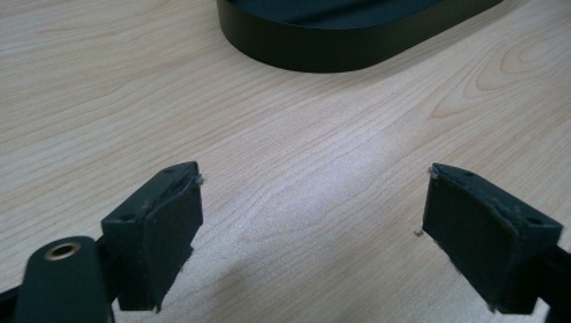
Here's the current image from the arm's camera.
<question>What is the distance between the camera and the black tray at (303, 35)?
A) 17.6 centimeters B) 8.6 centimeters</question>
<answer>A</answer>
